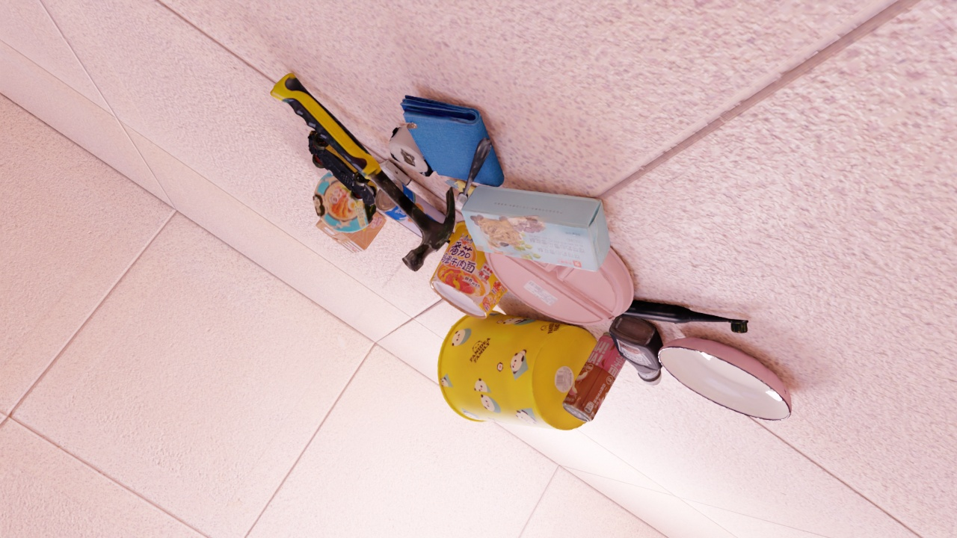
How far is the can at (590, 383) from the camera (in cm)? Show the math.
Edges: (614, 343), (573, 416)
True size ≈ 14.2 cm
Size in pixels = √((614 − 573)² + (416 − 343)²) = 84 px
Focal length ≈ 690 px
Depth = focal length × true size ÷ size in pixels = 690 × 14.2 ÷ 84 = 116.6 cm
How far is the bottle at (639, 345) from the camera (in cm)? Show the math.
Edges: (613, 321), (660, 377)
True size ≈ 11.8 cm
Size in pixels = √((660 − 613)² + (377 − 321)²) = 73 px
Depth = focal length × true size ÷ size in pixels = 690 × 11.8 ÷ 73 = 111.5 cm
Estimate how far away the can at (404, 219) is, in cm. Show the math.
Edges: (378, 192), (444, 218)
True size ≈ 11.1 cm
Size in pixels = √((444 − 378)² + (218 − 192)²) = 71 px
Depth = focal length × true size ÷ size in pixels = 690 × 11.1 ÷ 71 = 107.9 cm
